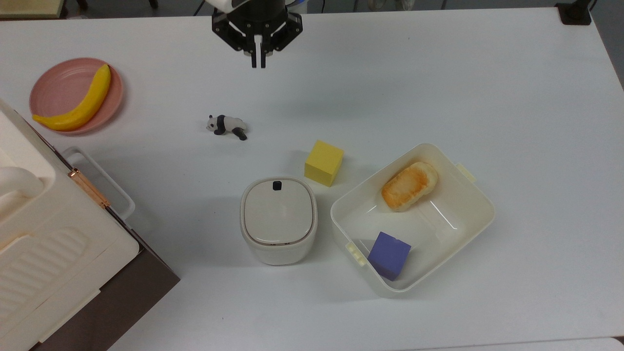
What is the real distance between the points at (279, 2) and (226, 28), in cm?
9.8
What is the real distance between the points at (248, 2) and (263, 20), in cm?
3.5
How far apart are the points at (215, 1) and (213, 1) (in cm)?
0.2
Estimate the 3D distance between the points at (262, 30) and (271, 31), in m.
0.014
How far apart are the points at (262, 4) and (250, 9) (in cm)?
1.7
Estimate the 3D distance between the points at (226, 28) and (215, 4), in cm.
12.7
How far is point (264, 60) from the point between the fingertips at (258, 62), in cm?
2.4
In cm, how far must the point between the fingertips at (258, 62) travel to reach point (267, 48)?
5.1
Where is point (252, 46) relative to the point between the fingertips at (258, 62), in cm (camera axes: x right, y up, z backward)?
-0.3, 1.0, 5.4
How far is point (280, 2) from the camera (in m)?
0.566
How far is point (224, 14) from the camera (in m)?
0.608
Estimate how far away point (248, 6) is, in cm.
54.9
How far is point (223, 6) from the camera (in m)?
0.487
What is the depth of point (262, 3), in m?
0.546
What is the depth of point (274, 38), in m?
0.660
